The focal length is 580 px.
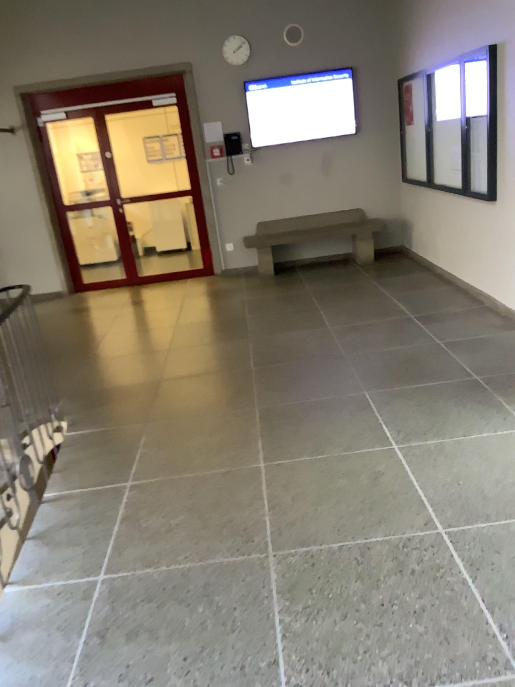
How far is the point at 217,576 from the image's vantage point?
221cm

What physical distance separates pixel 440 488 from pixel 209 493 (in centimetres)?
106

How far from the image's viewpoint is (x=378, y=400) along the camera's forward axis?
11.4ft

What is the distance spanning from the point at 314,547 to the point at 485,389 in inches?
65.9

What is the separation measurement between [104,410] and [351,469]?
1788mm

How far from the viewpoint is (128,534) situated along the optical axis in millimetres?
2533

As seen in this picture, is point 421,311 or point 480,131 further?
point 421,311

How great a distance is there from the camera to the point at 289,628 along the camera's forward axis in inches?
76.1

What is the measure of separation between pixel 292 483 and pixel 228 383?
4.39ft

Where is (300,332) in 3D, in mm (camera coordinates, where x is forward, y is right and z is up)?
(4812, 370, 27)

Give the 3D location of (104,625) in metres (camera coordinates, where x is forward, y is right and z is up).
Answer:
(2.06, -0.54, -1.03)

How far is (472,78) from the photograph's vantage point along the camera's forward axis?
449 centimetres

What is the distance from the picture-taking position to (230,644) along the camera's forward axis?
1905 millimetres

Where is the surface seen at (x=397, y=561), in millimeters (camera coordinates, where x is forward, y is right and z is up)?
(2162, 529, -845)

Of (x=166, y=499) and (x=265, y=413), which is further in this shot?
(x=265, y=413)

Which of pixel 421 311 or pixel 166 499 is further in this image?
pixel 421 311

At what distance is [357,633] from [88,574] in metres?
1.10

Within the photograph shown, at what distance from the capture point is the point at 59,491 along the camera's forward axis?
2924 millimetres

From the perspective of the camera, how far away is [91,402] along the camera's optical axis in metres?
3.95

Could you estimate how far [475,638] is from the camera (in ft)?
5.91

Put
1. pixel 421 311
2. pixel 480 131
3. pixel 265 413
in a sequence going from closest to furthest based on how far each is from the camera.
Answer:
1. pixel 265 413
2. pixel 480 131
3. pixel 421 311

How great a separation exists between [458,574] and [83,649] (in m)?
1.34

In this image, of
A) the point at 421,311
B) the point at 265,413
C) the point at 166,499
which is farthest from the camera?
the point at 421,311
